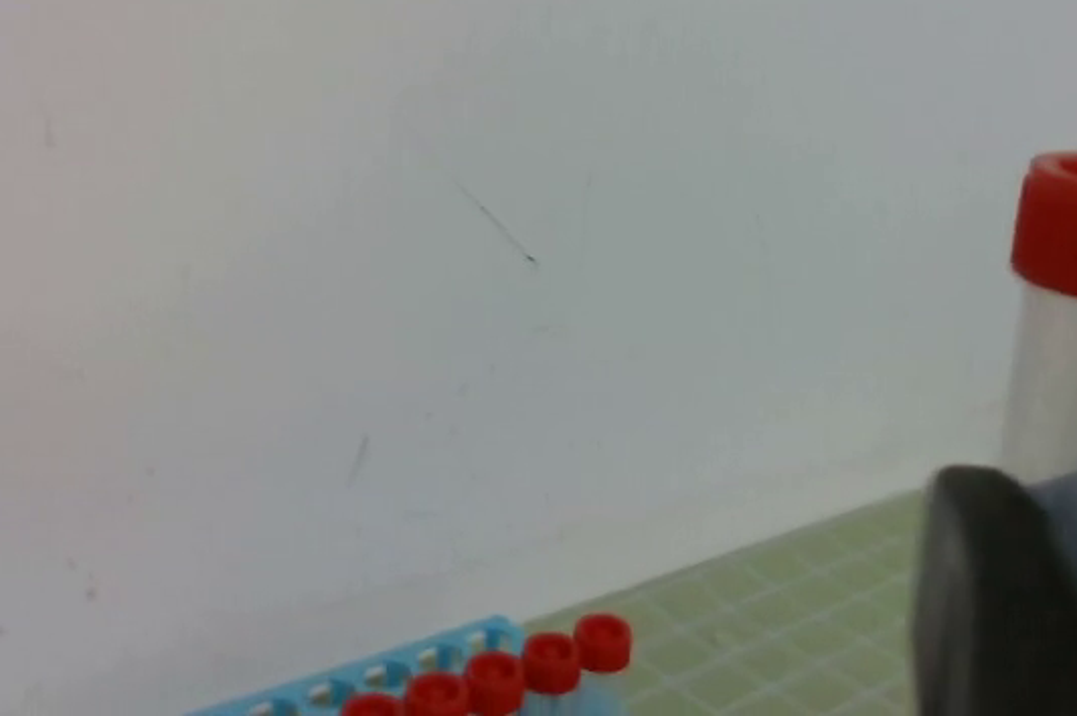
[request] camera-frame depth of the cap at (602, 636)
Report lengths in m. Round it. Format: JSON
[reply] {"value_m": 0.54}
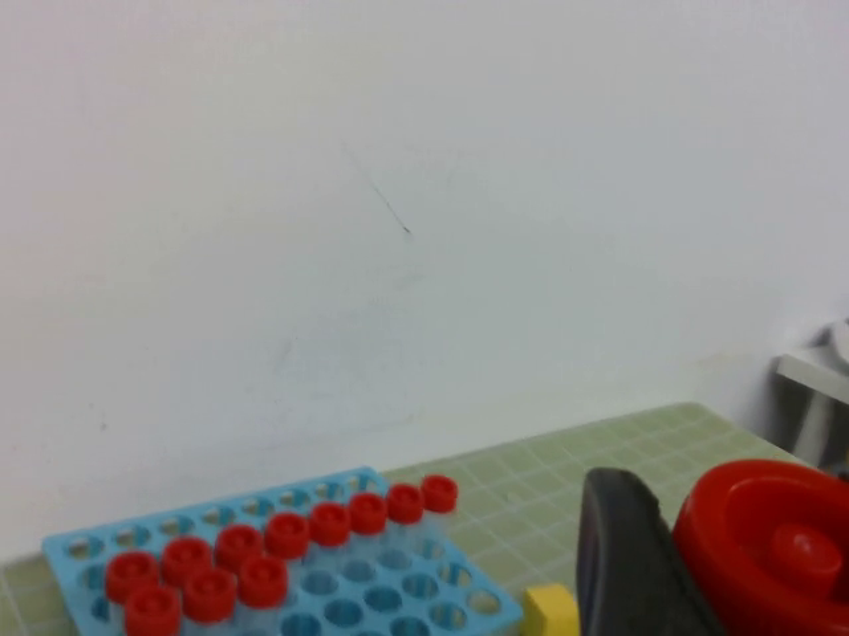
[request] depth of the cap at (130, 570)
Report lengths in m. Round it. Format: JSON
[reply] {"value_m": 0.45}
